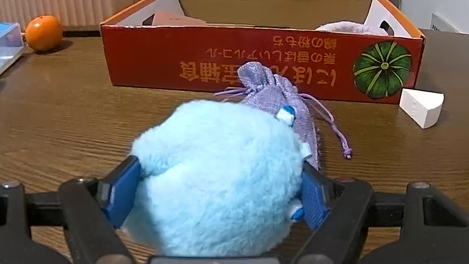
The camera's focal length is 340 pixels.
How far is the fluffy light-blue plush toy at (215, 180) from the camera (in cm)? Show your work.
Physical size ≈ 5.9 cm
Opposite edges: (142, 173), (299, 189)
Size in pixels = sqrt((299 - 142)^2 + (189 - 173)^2) = 158 px
Depth = focal length * physical size / size in pixels = 340 * 5.9 / 158 = 12.7 cm
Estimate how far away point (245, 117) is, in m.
0.139
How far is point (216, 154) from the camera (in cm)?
12.3
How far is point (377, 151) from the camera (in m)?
0.249
